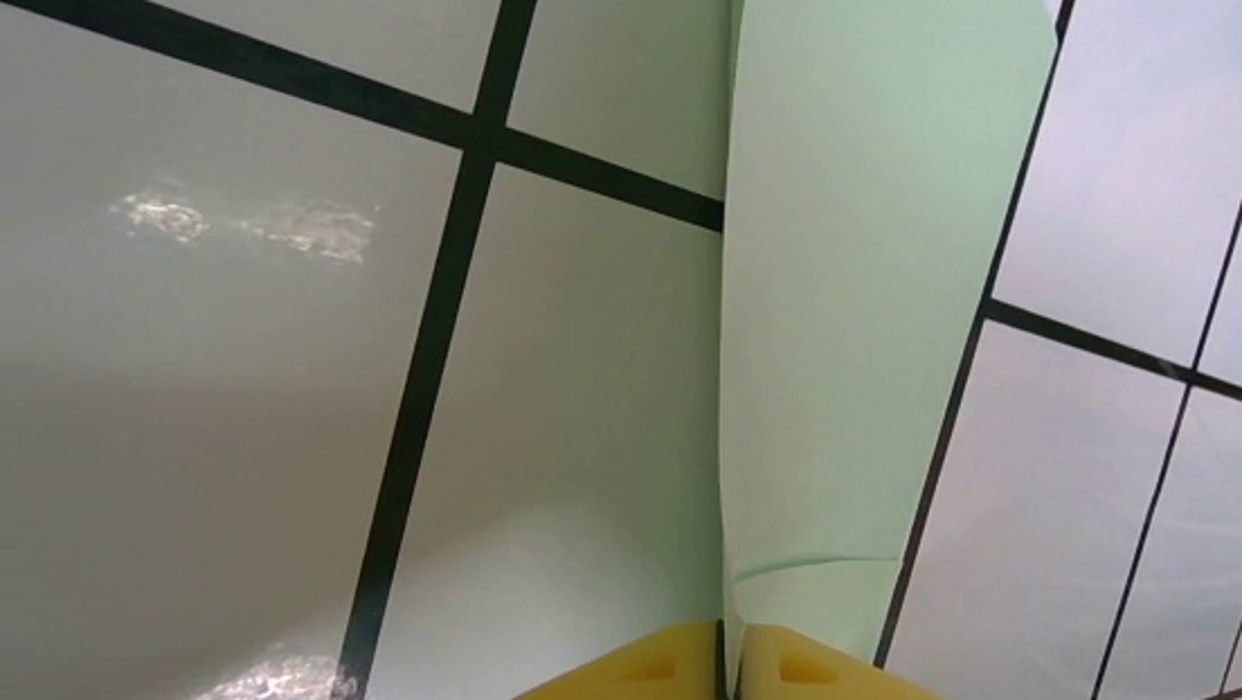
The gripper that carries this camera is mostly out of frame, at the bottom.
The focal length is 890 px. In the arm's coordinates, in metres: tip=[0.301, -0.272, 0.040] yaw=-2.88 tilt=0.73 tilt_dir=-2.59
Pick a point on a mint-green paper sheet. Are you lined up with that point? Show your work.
Mint-green paper sheet: pixel (896, 34)
Where the gripper would land if it went straight down: (571, 557)
Gap right in the picture ≈ 0.060 m
Gap up in the picture ≈ 0.068 m
Picture right, in the arm's axes = (cos(yaw), sin(yaw)) = (cos(-2.88), sin(-2.88)) = (-0.966, -0.259)
Picture up, in the arm's axes = (-sin(yaw), cos(yaw)) = (0.259, -0.966)
Move = gap right * picture right + gap up * picture up = 0.060 * (-0.966, -0.259) + 0.068 * (0.259, -0.966) = (-0.040, -0.081) m
Goal = tip + move = (0.301, -0.272) + (-0.040, -0.081) = (0.261, -0.353) m
Length of the move = sqrt((-0.040)^2 + (-0.081)^2) = 0.090 m
Lined up (within 0.02 m)? 0.090 >= 0.02, so no
